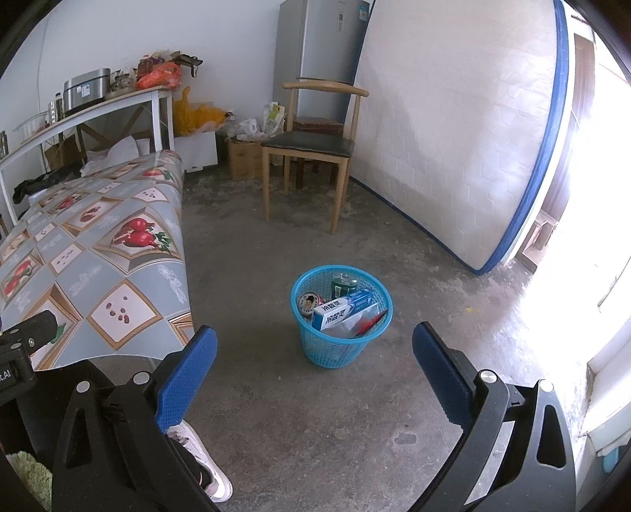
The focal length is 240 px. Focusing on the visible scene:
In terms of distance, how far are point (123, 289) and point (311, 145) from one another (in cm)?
97.3

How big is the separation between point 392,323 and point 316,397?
1.234 feet

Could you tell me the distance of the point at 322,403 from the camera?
0.561m

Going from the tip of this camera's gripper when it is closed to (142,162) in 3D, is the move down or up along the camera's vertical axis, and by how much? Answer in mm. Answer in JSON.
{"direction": "up", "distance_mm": 333}

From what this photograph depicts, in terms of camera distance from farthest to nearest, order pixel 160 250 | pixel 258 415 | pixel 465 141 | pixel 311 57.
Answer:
pixel 311 57
pixel 465 141
pixel 258 415
pixel 160 250

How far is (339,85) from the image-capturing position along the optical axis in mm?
1002

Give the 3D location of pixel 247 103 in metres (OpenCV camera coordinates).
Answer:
(-0.625, -1.512, 1.938)

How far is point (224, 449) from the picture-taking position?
0.428 m

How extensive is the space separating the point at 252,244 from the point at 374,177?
3.310ft

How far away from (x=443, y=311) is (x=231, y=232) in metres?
1.003

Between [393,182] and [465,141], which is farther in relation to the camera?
[393,182]

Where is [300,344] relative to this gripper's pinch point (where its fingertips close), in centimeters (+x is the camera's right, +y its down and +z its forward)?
(-3.8, 21.8, 57.5)

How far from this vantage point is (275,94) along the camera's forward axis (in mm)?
1901

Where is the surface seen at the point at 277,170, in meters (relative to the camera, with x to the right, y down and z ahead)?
(-0.263, -0.677, 1.744)

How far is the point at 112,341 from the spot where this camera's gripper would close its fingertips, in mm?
175

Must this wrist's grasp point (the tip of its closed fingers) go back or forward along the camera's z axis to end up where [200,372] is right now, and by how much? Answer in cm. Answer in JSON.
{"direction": "back", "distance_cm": 4.2}

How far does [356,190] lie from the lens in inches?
65.65

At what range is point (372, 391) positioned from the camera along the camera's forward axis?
0.594 meters

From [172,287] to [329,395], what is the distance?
1.689 ft

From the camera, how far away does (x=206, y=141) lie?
1.586m

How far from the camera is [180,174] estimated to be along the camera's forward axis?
61.4 cm

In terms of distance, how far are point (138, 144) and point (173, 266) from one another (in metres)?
1.567

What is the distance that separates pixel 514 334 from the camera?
74.9 cm

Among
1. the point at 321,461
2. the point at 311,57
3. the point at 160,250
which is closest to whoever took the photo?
the point at 160,250

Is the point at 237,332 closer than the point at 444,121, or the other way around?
the point at 237,332

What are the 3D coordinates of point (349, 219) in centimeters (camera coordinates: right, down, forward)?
(20.1, -22.1, 131.5)

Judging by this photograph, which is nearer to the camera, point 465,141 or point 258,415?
point 258,415
